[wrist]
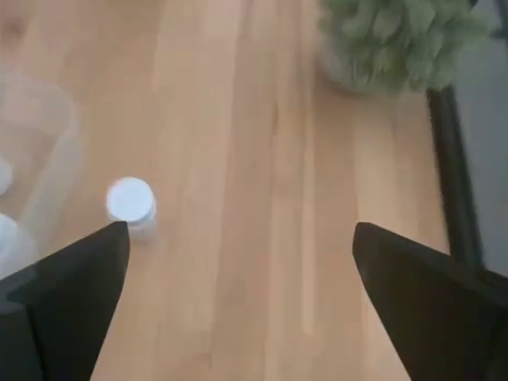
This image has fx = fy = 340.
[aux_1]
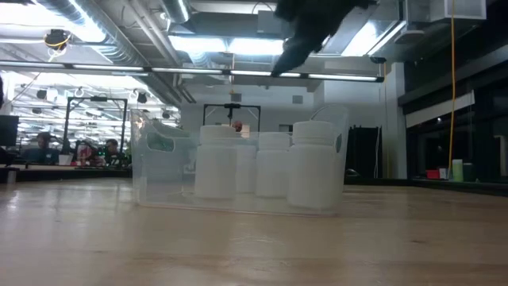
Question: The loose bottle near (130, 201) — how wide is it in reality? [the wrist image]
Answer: 38mm

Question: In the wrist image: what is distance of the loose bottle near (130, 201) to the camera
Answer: 262mm

